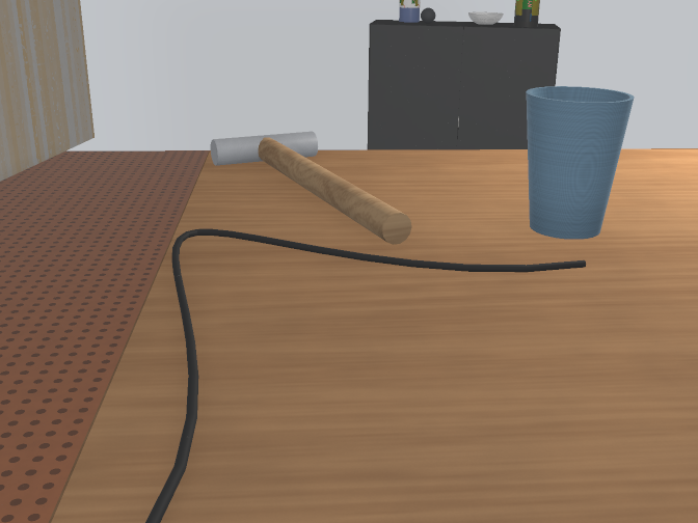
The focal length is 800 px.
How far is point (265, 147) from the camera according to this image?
81.0 cm

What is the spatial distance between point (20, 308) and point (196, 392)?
2.513 m

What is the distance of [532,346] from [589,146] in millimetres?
204

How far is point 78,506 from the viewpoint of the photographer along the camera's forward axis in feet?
1.020

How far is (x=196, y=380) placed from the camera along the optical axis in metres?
0.396

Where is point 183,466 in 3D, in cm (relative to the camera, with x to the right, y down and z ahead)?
(-6.8, 8.4, 32.9)

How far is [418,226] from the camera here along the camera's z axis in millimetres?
640

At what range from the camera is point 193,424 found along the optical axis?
1.176 ft

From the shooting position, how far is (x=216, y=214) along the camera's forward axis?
66.7cm

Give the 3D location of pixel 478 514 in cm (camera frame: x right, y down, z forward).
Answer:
(5.0, 9.8, 30.7)

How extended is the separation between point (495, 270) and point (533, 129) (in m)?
0.126

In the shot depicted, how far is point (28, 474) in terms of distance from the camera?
5.980 ft

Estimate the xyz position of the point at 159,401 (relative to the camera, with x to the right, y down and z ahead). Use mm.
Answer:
(-91, 67, 385)

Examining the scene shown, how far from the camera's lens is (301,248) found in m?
0.583

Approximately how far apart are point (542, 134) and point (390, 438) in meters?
0.319

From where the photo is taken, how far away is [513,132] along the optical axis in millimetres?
2270

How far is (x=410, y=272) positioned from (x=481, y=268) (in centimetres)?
4.9
